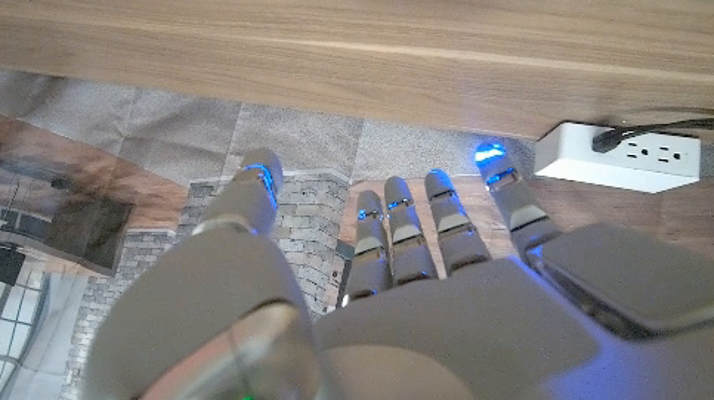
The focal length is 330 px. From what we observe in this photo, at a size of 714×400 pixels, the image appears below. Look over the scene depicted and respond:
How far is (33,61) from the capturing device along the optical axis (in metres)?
0.53

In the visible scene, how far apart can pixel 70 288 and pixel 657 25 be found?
32.47 inches

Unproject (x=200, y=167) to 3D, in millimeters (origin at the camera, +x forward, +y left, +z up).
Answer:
(555, 279, 53)

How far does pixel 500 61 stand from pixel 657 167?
0.23 m

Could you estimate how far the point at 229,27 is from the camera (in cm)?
35.1

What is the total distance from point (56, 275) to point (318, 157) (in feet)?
1.70

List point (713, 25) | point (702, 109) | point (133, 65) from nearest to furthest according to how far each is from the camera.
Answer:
point (713, 25), point (702, 109), point (133, 65)

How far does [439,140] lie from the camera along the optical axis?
0.53m

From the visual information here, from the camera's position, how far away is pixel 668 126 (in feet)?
1.15

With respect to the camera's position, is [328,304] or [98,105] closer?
[328,304]

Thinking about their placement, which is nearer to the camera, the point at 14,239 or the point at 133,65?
the point at 133,65

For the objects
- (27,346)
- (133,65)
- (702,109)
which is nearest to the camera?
(702,109)

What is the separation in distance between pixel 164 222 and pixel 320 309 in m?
0.30

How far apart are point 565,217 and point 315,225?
0.38 m

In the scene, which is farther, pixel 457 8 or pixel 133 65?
pixel 133 65

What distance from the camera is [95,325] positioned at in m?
0.52

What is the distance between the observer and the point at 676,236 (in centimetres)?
50.1

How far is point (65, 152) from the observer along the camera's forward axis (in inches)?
22.75

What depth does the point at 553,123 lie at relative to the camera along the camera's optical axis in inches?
16.98

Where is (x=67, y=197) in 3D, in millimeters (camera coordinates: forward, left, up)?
(570, 550, 5)

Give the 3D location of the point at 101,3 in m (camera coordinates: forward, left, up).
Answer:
(0.346, 0.292, 0.206)

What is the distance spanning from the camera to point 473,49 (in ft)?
1.06

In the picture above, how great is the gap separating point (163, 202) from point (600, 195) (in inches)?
27.60
